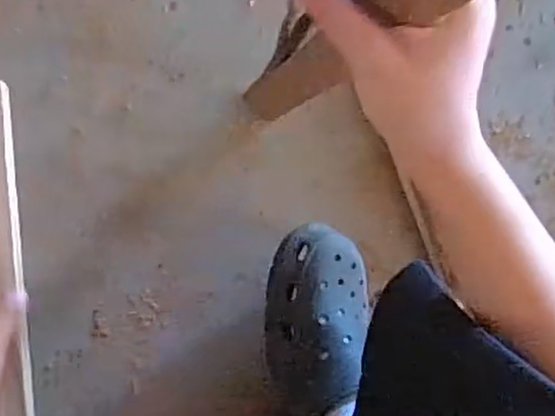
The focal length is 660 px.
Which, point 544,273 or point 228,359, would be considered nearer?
point 544,273

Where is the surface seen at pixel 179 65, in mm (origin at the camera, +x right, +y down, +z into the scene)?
(-91, -134, 645)

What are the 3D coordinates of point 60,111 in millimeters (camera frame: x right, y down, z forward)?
(-201, -89, 646)

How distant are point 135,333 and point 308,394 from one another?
7.26 inches

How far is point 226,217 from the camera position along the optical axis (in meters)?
0.654

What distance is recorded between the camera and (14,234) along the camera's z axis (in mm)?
620

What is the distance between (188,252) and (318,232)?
147mm

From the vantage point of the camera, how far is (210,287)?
655 mm

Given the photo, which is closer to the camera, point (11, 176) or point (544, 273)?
point (544, 273)

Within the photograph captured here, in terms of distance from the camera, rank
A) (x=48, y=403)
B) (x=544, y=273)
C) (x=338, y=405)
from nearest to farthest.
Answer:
(x=544, y=273) < (x=338, y=405) < (x=48, y=403)

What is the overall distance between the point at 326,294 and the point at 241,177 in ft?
0.514

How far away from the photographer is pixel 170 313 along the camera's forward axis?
2.109 ft

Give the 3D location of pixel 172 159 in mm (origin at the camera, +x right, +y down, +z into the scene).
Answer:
(-99, -46, 648)

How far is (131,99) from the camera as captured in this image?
2.127 ft

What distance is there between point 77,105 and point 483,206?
0.441 m

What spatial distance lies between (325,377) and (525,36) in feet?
1.351

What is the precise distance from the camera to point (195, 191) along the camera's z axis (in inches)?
25.60

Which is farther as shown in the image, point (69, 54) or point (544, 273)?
point (69, 54)

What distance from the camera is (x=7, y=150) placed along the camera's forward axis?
634 millimetres

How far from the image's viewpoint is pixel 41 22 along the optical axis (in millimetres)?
650

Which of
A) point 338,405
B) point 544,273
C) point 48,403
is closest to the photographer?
point 544,273

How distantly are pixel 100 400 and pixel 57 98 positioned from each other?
28.5 cm

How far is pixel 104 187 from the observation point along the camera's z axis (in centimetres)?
64.7
